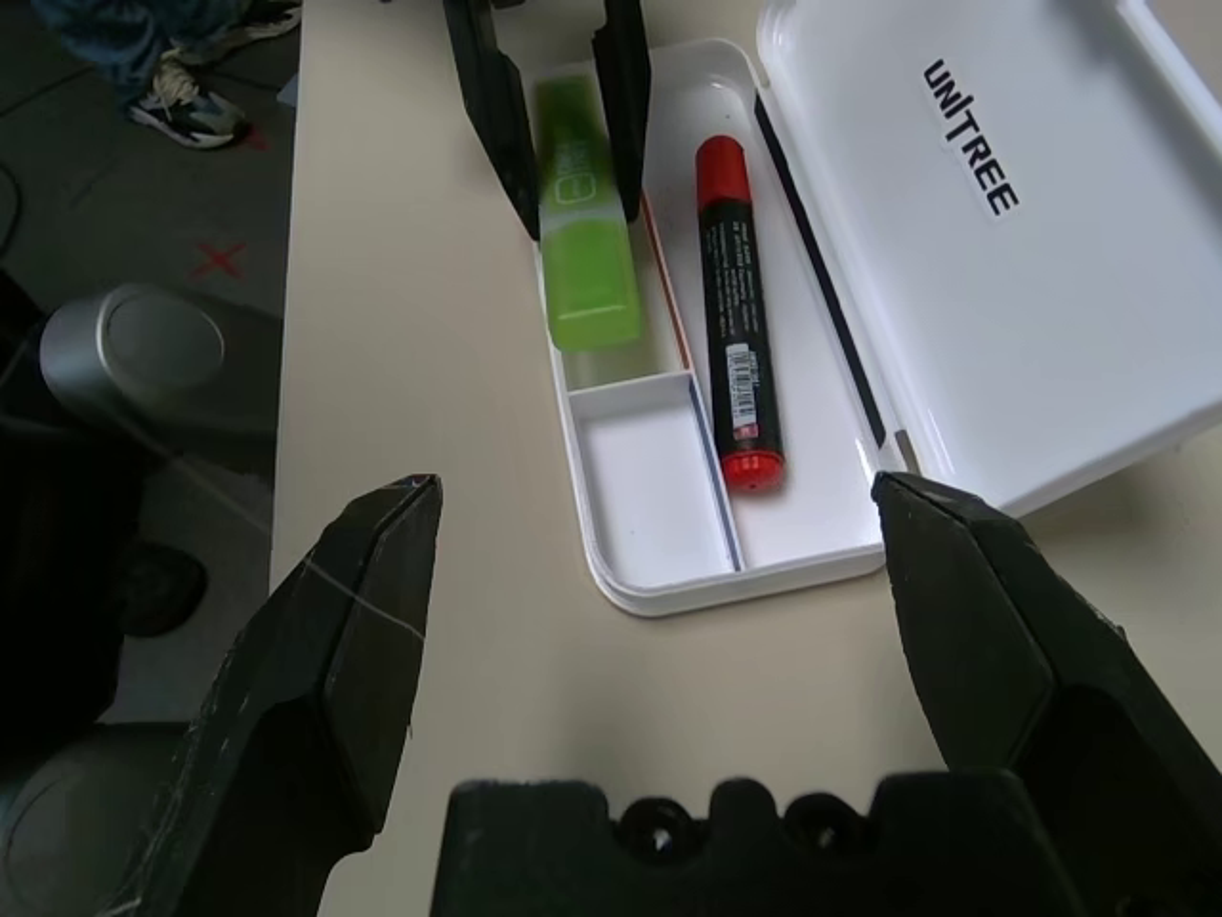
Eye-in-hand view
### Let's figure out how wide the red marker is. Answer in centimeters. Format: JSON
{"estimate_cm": 1.7}

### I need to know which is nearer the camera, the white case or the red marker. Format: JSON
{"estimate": "white case"}

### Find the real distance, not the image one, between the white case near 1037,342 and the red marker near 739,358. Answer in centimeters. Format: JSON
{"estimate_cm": 7.3}

